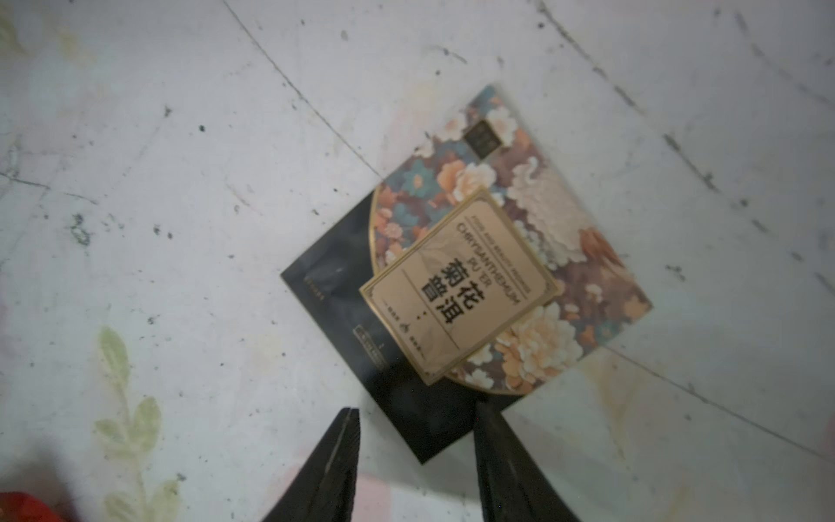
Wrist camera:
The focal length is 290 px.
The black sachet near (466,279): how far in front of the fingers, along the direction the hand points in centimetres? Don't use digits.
Two centimetres.

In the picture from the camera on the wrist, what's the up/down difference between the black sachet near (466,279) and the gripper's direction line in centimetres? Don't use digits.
Four centimetres up.

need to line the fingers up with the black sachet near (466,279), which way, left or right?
Right.

